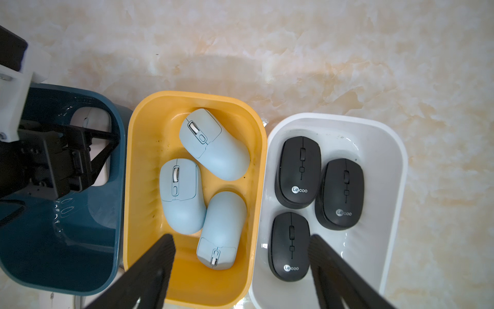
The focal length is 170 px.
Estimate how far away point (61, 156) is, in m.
0.168
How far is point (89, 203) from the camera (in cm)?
27.1
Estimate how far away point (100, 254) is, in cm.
26.8
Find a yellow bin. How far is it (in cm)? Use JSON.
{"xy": [201, 286], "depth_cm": 23.4}
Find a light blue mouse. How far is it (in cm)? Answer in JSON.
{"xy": [181, 183], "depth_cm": 23.4}
